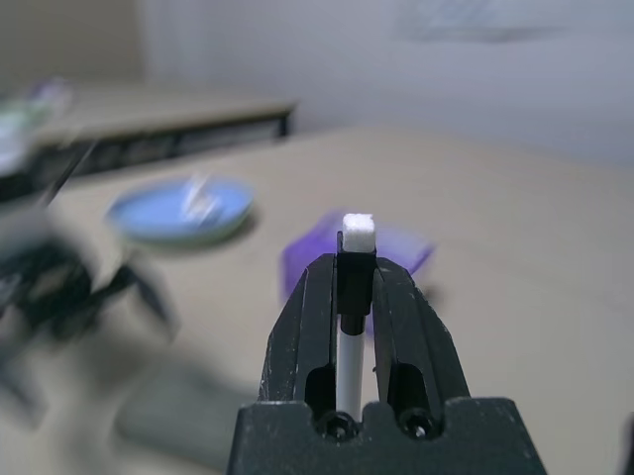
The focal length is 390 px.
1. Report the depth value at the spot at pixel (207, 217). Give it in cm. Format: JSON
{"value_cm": 52.8}
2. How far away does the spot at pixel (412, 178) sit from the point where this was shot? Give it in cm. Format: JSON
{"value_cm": 75.1}
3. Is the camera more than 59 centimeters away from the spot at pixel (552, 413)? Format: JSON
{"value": false}
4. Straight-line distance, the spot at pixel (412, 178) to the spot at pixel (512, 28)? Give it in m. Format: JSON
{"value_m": 0.651}
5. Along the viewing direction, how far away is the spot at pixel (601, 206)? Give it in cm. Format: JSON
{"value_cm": 64.7}
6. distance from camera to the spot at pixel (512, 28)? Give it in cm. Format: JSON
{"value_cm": 105.5}
